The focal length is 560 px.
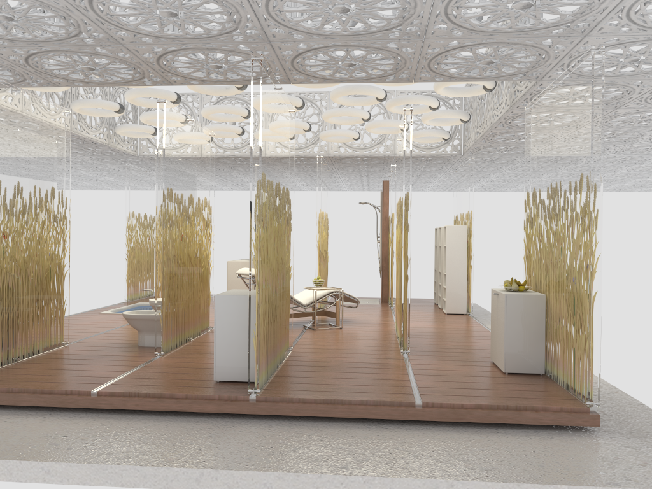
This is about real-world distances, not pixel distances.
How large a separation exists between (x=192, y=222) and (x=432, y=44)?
11.2 feet

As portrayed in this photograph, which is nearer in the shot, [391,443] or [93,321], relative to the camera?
[391,443]

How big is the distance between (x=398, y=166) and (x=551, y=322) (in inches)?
118

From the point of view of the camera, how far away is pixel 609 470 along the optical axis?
337 centimetres

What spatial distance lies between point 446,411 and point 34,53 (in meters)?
4.54

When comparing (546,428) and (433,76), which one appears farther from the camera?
(433,76)

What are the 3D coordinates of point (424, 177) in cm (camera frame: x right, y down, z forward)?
(241, -165, 1386)

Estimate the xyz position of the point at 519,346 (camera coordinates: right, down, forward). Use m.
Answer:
(1.74, 0.91, 5.08)

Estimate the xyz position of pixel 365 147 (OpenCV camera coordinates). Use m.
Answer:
(0.73, -1.82, 10.58)

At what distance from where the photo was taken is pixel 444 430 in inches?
159

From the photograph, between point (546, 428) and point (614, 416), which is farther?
point (614, 416)

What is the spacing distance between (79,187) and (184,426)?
15375 mm

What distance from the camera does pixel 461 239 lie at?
933cm

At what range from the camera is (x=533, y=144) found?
18.2 feet

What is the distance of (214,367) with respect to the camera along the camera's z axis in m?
4.69

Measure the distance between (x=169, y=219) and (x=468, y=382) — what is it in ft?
11.0

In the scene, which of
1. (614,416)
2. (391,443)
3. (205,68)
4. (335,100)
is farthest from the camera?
(335,100)

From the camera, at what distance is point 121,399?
4.32 metres

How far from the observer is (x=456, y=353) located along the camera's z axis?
604cm

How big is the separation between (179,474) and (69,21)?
3.30 meters

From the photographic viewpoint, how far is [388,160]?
1104cm

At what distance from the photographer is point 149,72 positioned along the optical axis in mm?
5465

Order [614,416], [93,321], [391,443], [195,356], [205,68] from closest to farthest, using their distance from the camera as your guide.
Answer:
[391,443] < [614,416] < [205,68] < [195,356] < [93,321]
